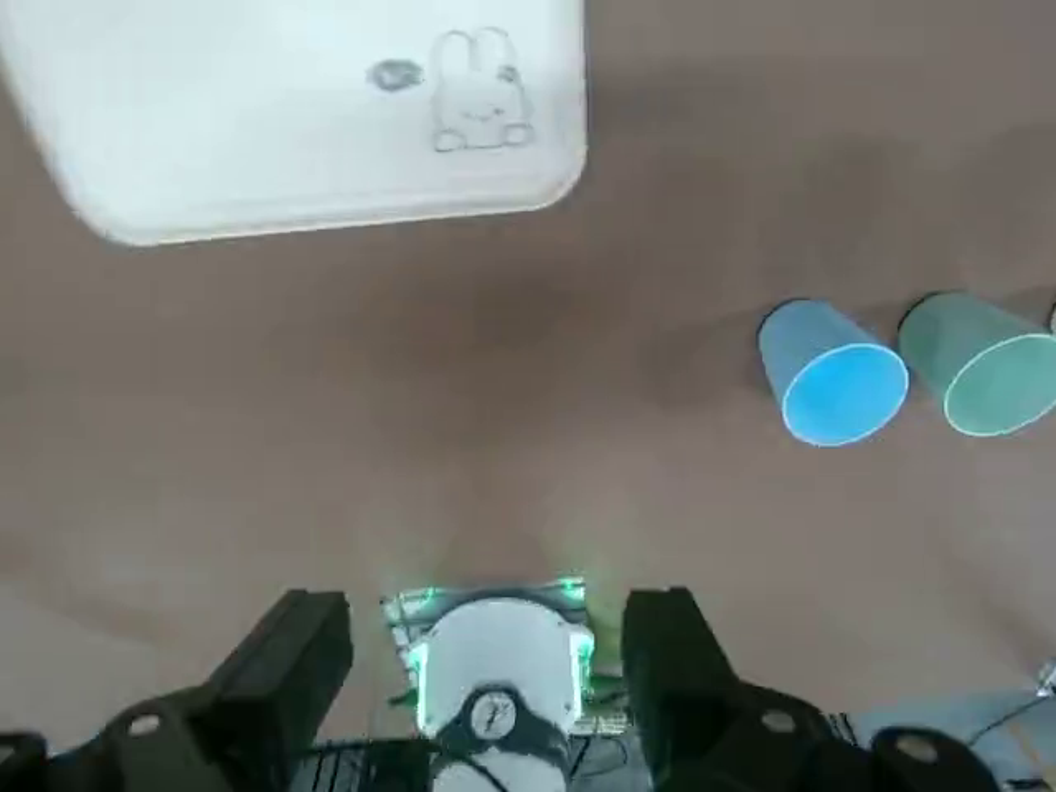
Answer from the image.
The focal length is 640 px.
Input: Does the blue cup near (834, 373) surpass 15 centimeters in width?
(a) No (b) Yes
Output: (a)
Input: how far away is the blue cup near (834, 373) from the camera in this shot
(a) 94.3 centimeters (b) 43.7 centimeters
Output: (b)
